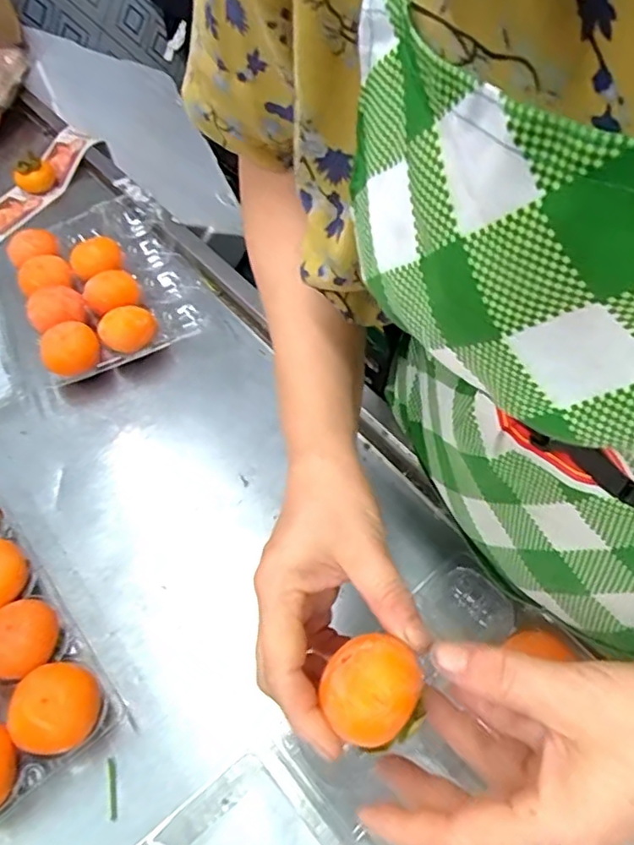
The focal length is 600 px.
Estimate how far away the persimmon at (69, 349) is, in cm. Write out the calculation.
Endpoints: (39, 349), (101, 349)
Physical span ≈ 5.5 cm
Span in the image = 101 - 39 = 62 px
Distance = focal length × physical span / span in the image = 600 × 5.5 / 62 = 53.2 cm
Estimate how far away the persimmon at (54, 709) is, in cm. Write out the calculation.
Endpoints: (7, 709), (101, 709)
Physical span ≈ 5.8 cm
Span in the image = 101 - 7 = 94 px
Distance = focal length × physical span / span in the image = 600 × 5.8 / 94 = 37.0 cm
